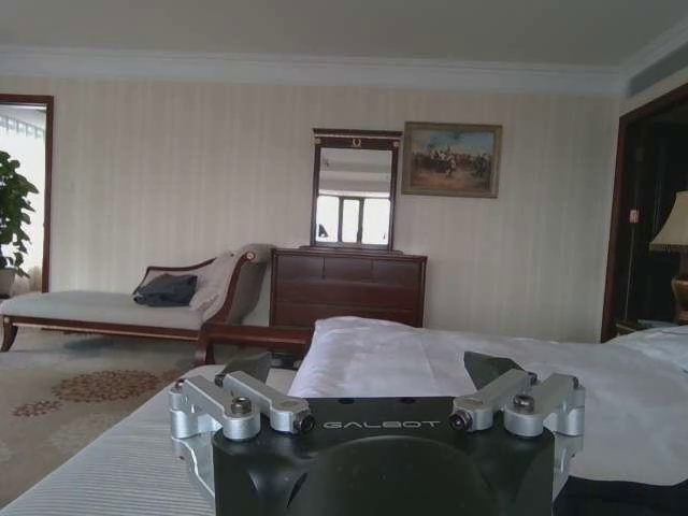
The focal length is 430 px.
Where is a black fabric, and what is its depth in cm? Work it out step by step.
Pixel: (166, 290)
Opposite edges: (137, 290), (195, 290)
Apparent size = 195 - 137 = 58 px
Physical size ≈ 44.3 cm
Distance = focal length × physical size / apparent size = 430 × 44.3 / 58 = 328.4 cm
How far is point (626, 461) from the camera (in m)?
0.672
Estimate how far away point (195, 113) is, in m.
3.681
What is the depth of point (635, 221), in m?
3.353
